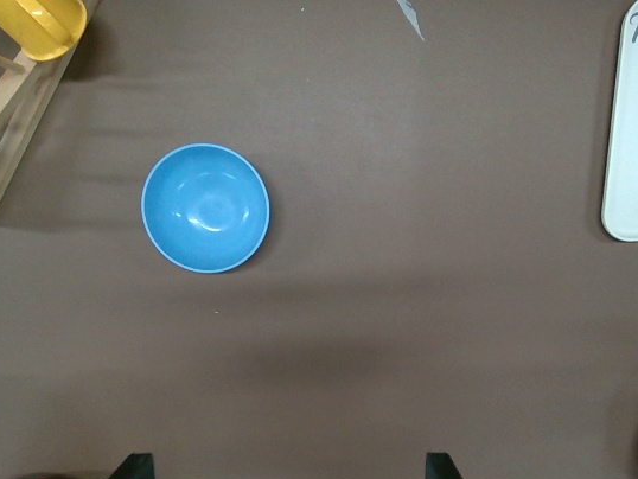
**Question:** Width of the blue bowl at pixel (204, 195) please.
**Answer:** Looks like 5.2 in.

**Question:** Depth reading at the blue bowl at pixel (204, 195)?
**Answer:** Roughly 20.2 in.

